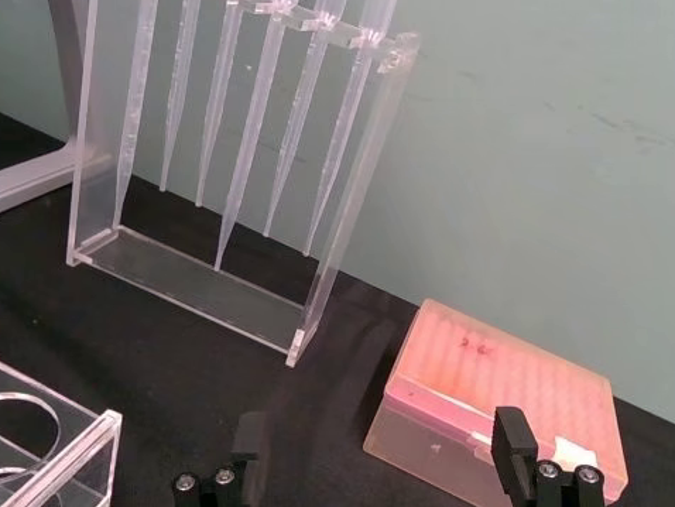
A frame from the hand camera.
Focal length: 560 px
**Question:** Depth estimate for pixel (550, 278), please. Report lengths in millimeters.
**Answer:** Approximately 710 millimeters

**Question:** Work out how far pixel (400, 237) is from the camera's viewpoint. Report lengths in millimeters.
**Answer:** Approximately 749 millimeters

**Question:** Given pixel (540, 3) and pixel (407, 202), return the one farther from the camera.
**Answer:** Pixel (407, 202)

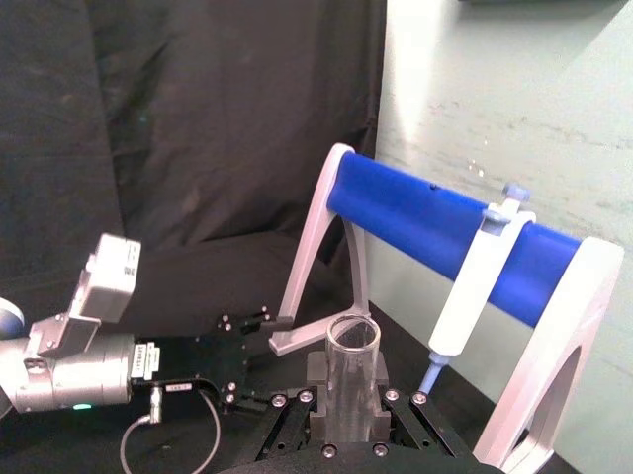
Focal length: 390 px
**Question:** Depth estimate for pixel (430, 380), please. Report lengths in millimeters.
**Answer:** Approximately 331 millimeters

**Question:** Work out how far the tube located at (353, 363) is from the camera's viewpoint. Report lengths in millimeters.
**Answer:** Approximately 129 millimeters

